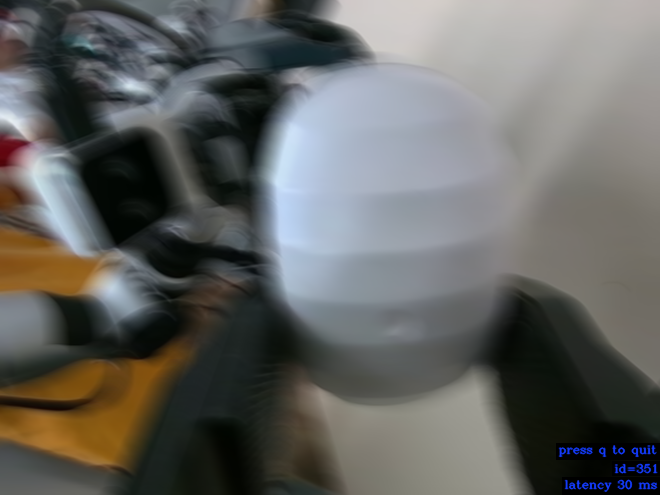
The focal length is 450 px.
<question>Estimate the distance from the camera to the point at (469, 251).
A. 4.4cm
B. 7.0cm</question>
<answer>B.</answer>
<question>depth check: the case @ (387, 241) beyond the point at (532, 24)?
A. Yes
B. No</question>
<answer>B.</answer>
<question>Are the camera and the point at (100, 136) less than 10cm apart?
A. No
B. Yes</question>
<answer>A.</answer>
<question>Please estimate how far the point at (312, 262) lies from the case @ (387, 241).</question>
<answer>1.3cm</answer>
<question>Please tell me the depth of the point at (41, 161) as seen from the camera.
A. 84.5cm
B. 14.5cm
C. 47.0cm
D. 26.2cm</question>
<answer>B.</answer>
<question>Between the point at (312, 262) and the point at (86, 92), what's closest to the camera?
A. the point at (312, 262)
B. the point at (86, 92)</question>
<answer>A.</answer>
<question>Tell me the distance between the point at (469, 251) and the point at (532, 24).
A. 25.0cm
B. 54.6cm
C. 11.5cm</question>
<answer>A.</answer>
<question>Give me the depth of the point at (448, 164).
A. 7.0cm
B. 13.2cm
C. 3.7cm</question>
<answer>A.</answer>
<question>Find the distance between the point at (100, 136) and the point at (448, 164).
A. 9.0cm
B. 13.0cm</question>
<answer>B.</answer>
